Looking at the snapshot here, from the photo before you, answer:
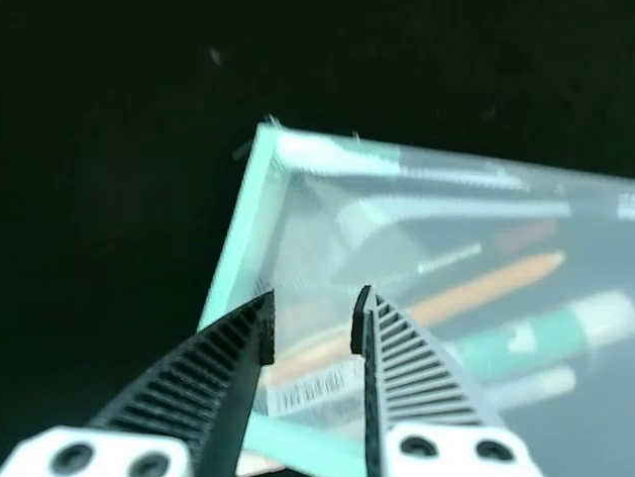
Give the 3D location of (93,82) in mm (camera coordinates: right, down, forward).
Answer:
(-99, -69, 200)

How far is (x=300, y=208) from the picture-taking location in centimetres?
20.3

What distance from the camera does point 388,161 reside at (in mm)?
200

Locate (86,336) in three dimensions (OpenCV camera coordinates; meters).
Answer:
(-0.097, 0.041, 0.191)

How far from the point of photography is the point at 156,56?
0.201 m

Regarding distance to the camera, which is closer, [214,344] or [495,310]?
[214,344]

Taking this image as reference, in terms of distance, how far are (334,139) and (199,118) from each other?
60mm

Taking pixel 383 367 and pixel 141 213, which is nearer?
pixel 383 367

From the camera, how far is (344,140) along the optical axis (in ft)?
0.652

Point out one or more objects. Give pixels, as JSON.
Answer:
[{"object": "pouch", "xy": [448, 270]}, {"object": "pencil", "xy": [489, 289]}]

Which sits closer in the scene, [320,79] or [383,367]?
[383,367]

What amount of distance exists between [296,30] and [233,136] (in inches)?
2.13

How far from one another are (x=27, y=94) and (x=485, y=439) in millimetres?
221

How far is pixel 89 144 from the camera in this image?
198 millimetres

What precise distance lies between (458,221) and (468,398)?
12.1 centimetres

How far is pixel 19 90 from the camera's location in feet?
0.658

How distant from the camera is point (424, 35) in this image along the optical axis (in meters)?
0.199

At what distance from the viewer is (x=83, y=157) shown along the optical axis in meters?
0.198
